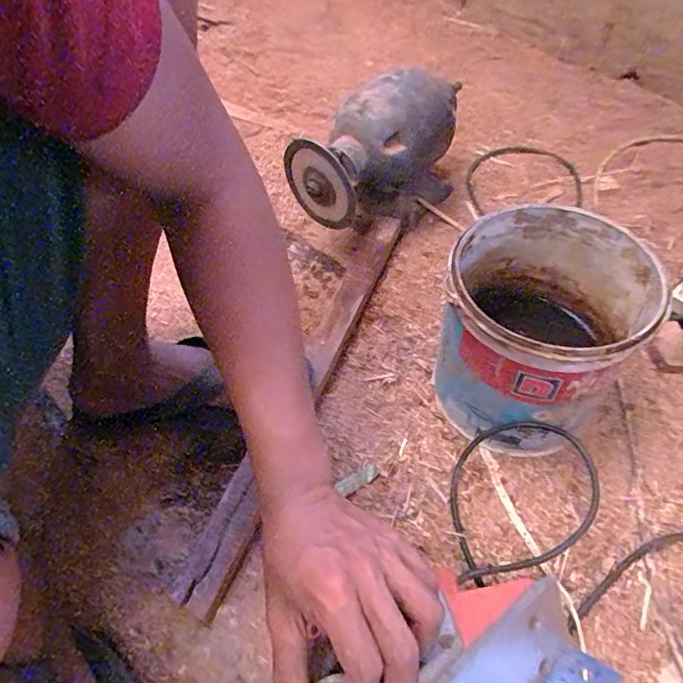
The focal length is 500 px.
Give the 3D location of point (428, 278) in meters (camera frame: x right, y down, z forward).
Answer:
(0.121, -0.088, 0.698)

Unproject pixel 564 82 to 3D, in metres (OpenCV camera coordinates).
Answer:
(0.511, -0.594, 1.157)

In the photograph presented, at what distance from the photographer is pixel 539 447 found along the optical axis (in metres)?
0.54

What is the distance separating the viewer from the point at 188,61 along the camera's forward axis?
0.983ft

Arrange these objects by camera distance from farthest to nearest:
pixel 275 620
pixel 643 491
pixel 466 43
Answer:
pixel 466 43 → pixel 643 491 → pixel 275 620

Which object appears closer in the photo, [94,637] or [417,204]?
[94,637]

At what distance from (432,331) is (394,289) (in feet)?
0.29

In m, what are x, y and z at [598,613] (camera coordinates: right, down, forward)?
(0.232, 0.246, 0.455)

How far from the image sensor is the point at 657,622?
44.8 centimetres

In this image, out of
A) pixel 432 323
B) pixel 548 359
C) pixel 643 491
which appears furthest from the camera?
pixel 432 323

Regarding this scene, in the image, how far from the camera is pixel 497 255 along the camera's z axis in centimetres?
54.8

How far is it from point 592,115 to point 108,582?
120.5 cm

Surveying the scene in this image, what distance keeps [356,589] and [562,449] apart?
1.102ft

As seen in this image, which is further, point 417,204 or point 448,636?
point 417,204

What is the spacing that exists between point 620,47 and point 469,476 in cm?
113.7

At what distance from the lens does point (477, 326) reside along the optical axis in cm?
41.4

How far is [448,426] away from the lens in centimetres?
56.1

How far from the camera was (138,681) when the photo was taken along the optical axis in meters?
0.45

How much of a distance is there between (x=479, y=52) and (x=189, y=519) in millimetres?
1406

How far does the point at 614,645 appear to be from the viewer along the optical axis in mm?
442

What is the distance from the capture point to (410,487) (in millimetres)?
523

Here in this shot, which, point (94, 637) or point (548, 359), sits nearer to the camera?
point (548, 359)

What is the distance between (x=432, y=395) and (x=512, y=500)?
0.463ft
